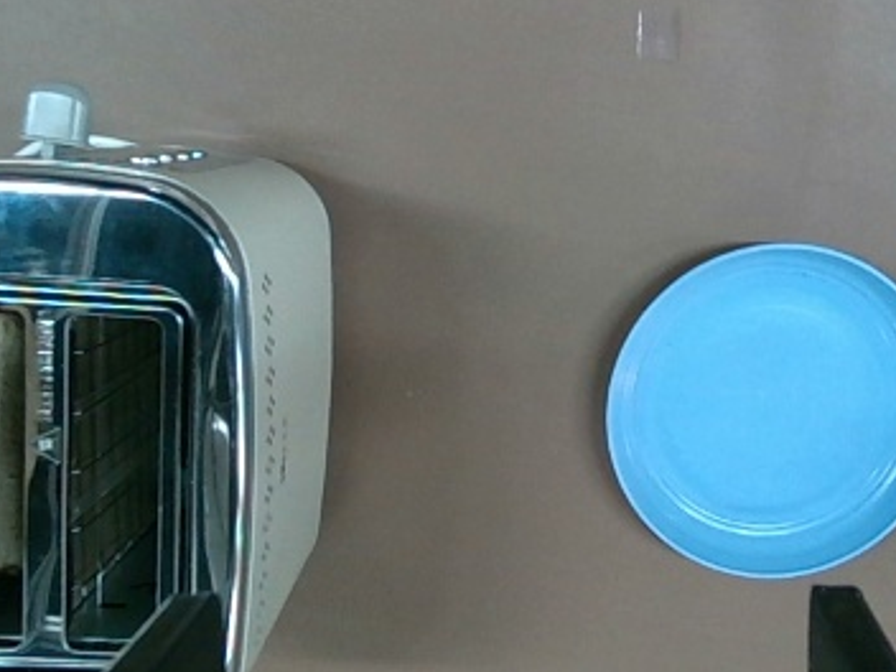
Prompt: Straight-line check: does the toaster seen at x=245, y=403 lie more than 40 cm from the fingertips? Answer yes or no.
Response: no

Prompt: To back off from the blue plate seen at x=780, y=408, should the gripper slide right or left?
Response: left

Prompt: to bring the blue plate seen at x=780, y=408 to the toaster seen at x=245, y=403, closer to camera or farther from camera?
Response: closer

